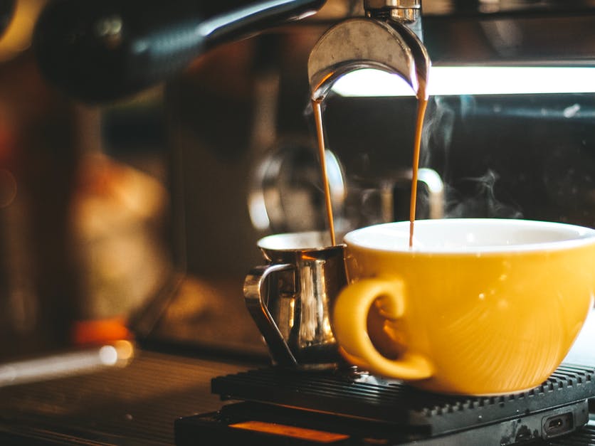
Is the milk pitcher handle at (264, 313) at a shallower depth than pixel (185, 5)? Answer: No
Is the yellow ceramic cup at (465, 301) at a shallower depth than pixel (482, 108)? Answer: Yes
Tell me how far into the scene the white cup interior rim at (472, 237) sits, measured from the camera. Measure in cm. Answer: 59.5 cm
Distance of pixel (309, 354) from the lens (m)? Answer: 0.586 m
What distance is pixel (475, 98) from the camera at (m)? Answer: 0.647 m
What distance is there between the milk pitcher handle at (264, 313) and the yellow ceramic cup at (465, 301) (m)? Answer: 0.097 m
